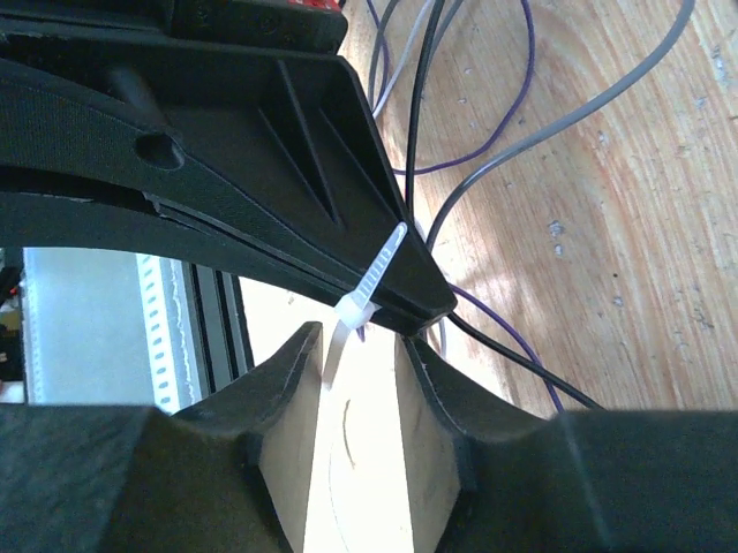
[request] Between the point at (360, 225) and the point at (368, 411), which is further from where the shot was taken?
[reply] the point at (368, 411)
[request] Distance of the point at (201, 121) from the lens? A rough figure will do.
[reply] 0.11 m
[request] Say the depth of the point at (132, 334). A rough figure will do.
[reply] 0.37 m
[request] If I'm looking through this camera, how far away is the point at (338, 454)? A rough figure will do.
[reply] 0.22 m
[request] Distance from the point at (368, 411) to the point at (713, 37)? A rough figure will do.
[reply] 0.18 m
[request] Estimate the camera's range to the point at (713, 37). A rough figure will do.
[reply] 0.12 m
[request] The point at (373, 290) is less than 0.2 m from camera, true?
[reply] yes
